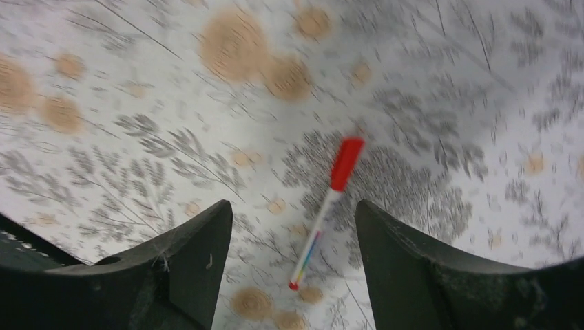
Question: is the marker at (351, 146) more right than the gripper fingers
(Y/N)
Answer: Y

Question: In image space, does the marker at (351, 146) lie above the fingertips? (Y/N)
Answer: Y.

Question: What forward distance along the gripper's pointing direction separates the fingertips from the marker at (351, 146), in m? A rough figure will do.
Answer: 0.07 meters in the pointing direction.

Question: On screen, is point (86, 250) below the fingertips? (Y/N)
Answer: Y.

